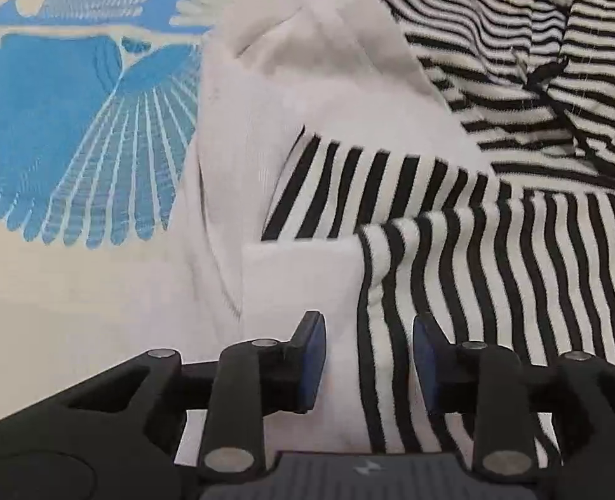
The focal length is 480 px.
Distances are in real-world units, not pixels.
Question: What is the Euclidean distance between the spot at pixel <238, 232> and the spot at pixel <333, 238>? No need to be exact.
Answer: 0.05 m.

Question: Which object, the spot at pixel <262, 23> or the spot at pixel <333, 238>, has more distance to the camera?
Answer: The spot at pixel <262, 23>.

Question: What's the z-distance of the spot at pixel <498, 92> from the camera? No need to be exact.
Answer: 0.26 m.

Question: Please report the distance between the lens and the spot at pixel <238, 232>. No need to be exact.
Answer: 0.24 m.

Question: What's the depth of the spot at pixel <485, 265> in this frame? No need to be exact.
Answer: 0.22 m.

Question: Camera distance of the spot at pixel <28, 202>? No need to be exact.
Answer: 0.25 m.

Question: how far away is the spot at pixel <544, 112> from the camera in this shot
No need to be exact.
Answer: 0.26 m.

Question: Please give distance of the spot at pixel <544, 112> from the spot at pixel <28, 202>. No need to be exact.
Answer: 0.32 m.

